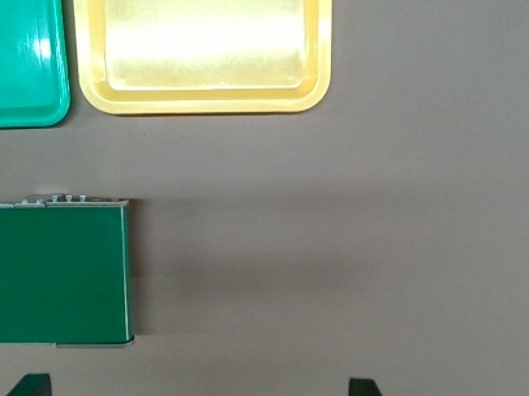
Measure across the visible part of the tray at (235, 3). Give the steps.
Real span ≈ 26.5 cm
Edge pixels: (74, 3), (330, 3)
Span in the image = 330 - 74 = 256 px
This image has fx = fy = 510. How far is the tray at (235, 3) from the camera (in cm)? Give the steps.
Depth = focal length * real span / span in the image = 510 * 26.5 / 256 = 52.8 cm
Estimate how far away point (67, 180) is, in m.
0.575
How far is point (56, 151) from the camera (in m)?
0.568
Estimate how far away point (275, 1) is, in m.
0.540
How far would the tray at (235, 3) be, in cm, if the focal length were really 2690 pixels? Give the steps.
Depth = focal length * real span / span in the image = 2690 * 26.5 / 256 = 278.5 cm
